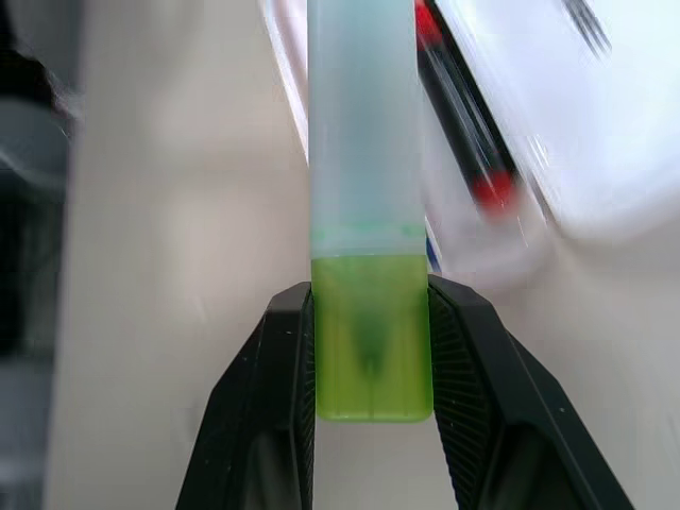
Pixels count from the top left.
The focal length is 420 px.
* **depth of pixel (453,370):** 73mm
* **range offset pixel (62,352) behind pixel (339,415):** 99mm
* **Distance (pixel (346,232), pixel (329,91)):** 33mm
